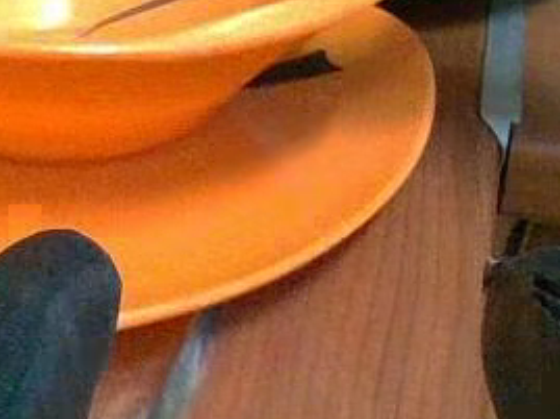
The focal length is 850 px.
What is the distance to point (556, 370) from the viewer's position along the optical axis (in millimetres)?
85

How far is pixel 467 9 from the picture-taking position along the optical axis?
0.364 meters

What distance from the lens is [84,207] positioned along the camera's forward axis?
0.210 metres

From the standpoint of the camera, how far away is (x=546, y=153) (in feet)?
0.955

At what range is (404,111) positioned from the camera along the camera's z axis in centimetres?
25.2

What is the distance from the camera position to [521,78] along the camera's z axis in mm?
319

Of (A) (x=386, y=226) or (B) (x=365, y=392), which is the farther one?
(A) (x=386, y=226)

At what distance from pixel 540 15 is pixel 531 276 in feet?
0.969

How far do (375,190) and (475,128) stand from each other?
0.283ft

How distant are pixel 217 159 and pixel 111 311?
13.8 centimetres

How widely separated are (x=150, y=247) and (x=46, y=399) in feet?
0.422

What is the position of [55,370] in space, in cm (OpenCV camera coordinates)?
(-2.0, 1.4, 7.3)

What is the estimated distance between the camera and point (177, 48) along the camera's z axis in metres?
0.164

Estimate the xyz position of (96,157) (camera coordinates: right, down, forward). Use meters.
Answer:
(-0.050, -0.014, 0.224)

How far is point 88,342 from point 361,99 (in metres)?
0.188

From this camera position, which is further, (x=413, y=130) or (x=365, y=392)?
(x=413, y=130)

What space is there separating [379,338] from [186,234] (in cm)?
5.2

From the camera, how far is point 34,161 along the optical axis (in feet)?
0.725

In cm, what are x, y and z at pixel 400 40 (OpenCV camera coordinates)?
(4.0, -5.7, 28.6)

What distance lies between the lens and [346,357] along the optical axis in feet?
0.638
